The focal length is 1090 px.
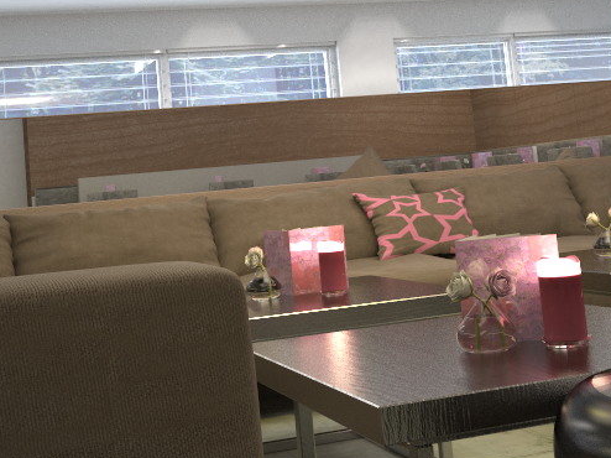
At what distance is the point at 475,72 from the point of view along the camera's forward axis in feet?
38.7

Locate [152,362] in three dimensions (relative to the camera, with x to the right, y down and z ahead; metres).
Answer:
(-0.11, 0.10, 0.83)

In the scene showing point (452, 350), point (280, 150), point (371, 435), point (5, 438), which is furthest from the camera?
point (280, 150)

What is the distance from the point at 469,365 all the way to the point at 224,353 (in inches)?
30.4

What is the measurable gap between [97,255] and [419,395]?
2.38 meters

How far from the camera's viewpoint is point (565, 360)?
1536mm

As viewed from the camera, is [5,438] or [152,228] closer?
[5,438]

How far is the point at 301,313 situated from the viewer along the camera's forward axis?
238cm

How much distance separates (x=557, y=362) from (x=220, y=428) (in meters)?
0.79

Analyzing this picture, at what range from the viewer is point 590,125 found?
182 inches

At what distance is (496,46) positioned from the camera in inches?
463

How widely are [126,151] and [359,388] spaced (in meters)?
2.68

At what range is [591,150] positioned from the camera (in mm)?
4619

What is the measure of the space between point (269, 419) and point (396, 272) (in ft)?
1.92

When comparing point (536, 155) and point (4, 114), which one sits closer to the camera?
point (536, 155)

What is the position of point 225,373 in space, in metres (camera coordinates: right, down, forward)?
(-0.06, 0.11, 0.85)

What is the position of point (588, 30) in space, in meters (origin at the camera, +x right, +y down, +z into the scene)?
(3.16, -2.21, 12.09)

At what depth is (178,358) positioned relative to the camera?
837 millimetres

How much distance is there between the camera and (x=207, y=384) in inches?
33.2

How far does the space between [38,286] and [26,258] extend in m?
2.87

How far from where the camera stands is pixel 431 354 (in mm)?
1685

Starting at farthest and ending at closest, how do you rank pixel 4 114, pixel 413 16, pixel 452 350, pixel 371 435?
pixel 413 16 > pixel 4 114 > pixel 452 350 > pixel 371 435

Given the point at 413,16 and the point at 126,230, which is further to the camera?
the point at 413,16
